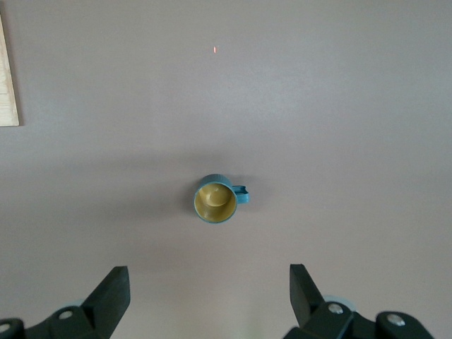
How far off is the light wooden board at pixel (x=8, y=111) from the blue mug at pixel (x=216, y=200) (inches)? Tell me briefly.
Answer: Roughly 18.5 inches in a straight line.
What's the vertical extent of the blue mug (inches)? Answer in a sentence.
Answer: It's 3.8 inches tall.
